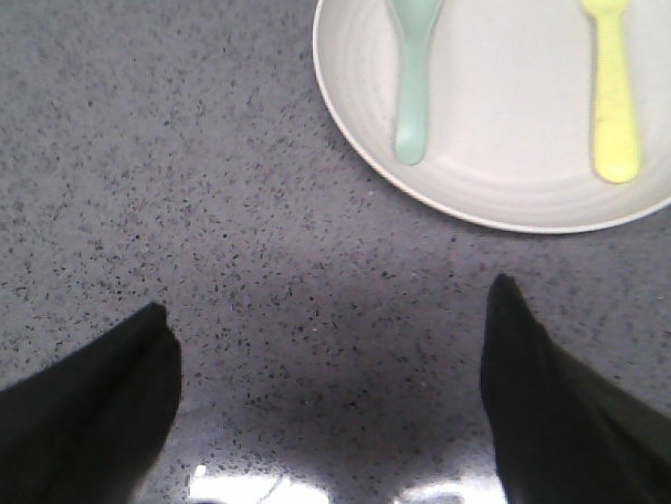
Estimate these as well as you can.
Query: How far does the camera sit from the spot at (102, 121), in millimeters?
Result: That's 310 millimeters.
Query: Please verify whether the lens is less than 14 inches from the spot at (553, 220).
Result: yes
